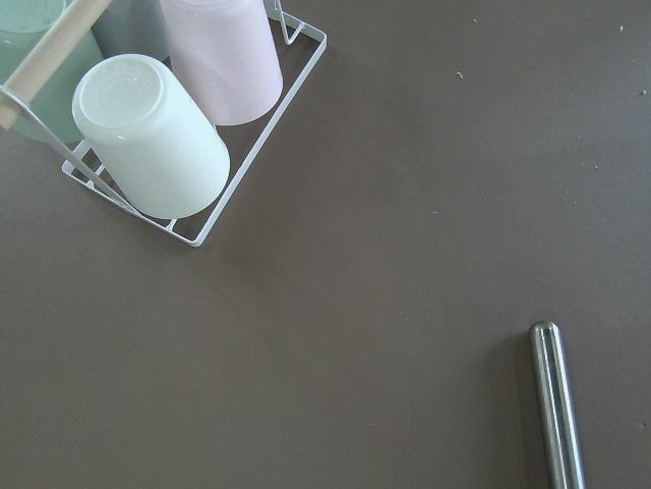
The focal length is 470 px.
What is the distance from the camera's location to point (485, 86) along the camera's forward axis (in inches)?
17.57

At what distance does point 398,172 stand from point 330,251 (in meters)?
0.095

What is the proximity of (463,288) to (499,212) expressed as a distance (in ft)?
0.254

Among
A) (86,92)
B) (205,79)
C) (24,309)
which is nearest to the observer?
(86,92)

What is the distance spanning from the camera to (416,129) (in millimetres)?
433

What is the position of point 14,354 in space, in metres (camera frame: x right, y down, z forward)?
(-0.248, 0.085, 0.375)

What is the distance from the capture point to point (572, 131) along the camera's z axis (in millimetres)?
437

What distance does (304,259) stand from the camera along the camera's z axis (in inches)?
15.77

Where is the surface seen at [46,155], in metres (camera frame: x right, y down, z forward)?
(-0.246, -0.081, 0.416)

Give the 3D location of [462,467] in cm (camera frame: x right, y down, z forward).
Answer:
(10.5, 16.9, 36.5)

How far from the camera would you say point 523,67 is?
45.2 centimetres

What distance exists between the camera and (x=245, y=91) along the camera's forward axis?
311 millimetres

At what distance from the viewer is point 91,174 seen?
0.321 metres

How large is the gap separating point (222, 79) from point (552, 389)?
32.8cm

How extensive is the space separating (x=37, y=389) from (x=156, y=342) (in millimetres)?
97

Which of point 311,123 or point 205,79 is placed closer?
point 205,79

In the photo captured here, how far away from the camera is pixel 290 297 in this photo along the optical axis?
392 millimetres

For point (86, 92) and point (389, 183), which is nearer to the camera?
point (86, 92)

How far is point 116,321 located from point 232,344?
0.315 feet

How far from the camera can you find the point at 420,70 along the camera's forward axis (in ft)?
1.470

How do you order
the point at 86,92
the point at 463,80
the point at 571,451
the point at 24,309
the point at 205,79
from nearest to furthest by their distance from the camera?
the point at 86,92, the point at 205,79, the point at 571,451, the point at 24,309, the point at 463,80

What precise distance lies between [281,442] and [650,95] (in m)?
0.462

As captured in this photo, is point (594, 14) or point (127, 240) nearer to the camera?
point (127, 240)
